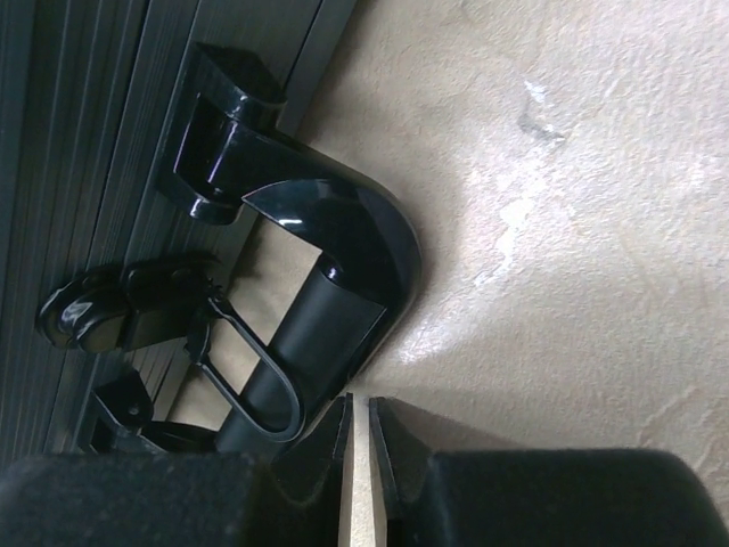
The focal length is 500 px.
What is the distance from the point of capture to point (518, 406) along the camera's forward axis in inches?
4.89

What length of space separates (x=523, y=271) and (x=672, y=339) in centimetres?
3.4

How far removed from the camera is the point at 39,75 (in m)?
0.087

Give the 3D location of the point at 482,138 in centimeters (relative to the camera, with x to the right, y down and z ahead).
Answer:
(2.8, -3.2, 11.9)

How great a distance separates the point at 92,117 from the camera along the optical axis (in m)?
0.099

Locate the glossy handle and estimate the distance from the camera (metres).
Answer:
(338, 256), 0.121 metres

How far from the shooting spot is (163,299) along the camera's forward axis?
14.0 cm

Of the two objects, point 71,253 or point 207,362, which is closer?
point 71,253

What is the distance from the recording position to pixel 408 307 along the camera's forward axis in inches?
5.21

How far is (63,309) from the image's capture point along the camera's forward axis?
4.97 inches

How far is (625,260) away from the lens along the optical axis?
104 mm

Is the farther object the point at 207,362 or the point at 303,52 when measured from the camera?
the point at 207,362

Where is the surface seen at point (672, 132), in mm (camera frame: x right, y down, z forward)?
(60, -27, 95)

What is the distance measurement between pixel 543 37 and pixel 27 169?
0.110 m

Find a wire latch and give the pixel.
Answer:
(253, 376)

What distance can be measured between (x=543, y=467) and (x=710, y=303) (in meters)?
0.083

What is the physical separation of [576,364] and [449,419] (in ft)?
0.133

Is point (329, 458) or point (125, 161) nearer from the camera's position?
point (329, 458)

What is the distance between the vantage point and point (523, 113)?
0.368 feet
